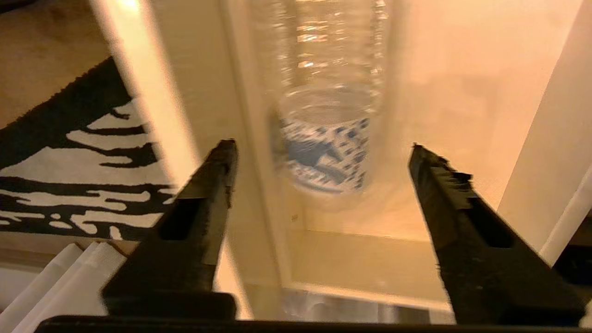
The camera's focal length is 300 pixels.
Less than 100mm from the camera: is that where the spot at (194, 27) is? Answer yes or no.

no

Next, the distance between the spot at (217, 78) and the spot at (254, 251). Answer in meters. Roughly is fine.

0.12m

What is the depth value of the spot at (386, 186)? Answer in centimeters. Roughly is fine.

27cm

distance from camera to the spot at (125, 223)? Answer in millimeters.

875mm

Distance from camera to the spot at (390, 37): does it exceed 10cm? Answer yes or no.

yes

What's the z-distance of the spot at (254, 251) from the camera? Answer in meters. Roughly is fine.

0.21m

